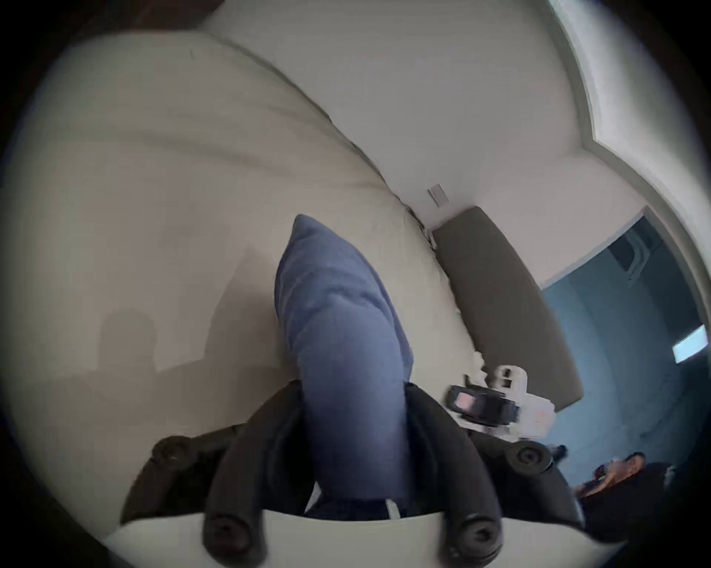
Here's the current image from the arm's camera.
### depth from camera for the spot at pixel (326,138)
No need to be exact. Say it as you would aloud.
sixty-five centimetres

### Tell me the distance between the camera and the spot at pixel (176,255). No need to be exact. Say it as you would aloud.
thirteen centimetres

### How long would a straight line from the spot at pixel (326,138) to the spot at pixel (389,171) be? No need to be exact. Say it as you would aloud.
seventy-two centimetres

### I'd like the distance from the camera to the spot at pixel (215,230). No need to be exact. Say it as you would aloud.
sixteen centimetres

